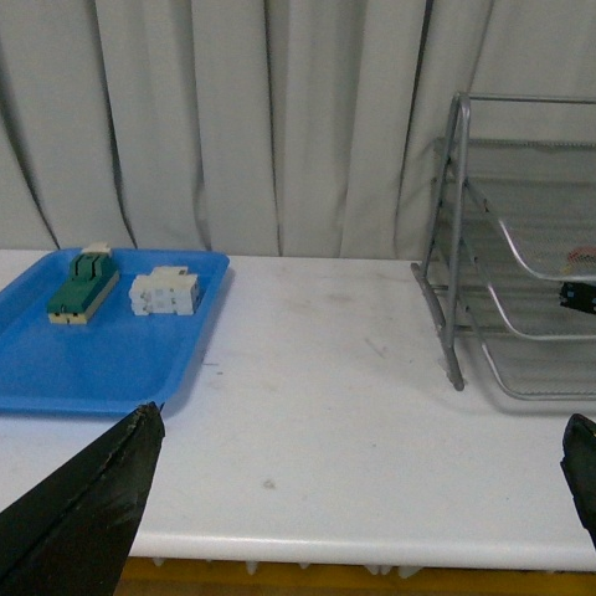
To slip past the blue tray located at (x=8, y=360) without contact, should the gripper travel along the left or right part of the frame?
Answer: Right.
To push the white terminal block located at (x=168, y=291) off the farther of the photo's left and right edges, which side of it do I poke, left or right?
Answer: Left.
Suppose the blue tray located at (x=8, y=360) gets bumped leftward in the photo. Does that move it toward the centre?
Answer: No.
